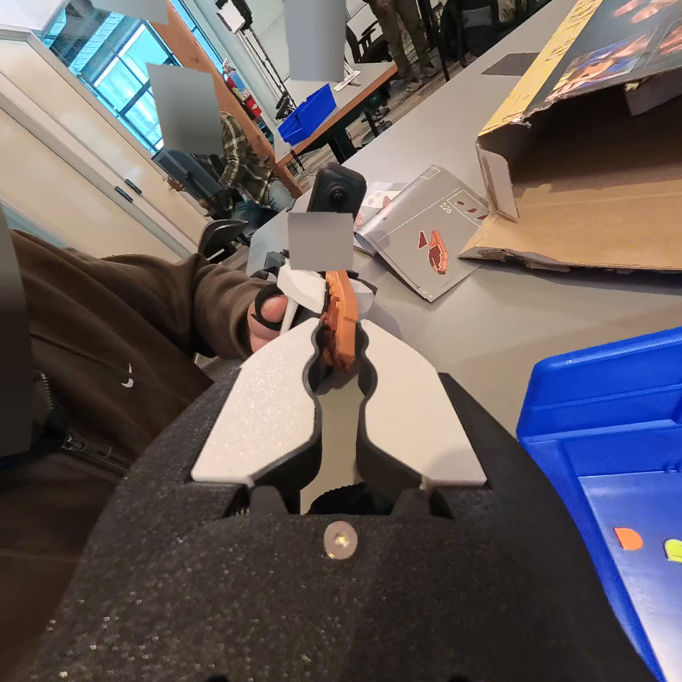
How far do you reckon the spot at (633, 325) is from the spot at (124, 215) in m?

3.448 m

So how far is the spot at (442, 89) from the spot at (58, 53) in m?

5.079 m

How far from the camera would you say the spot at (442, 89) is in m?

0.578 m

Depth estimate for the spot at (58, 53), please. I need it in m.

3.216 m

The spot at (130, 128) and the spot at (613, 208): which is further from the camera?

the spot at (130, 128)

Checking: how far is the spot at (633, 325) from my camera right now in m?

0.178 m

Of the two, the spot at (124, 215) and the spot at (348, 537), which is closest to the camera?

the spot at (348, 537)

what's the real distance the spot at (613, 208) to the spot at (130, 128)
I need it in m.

5.329 m

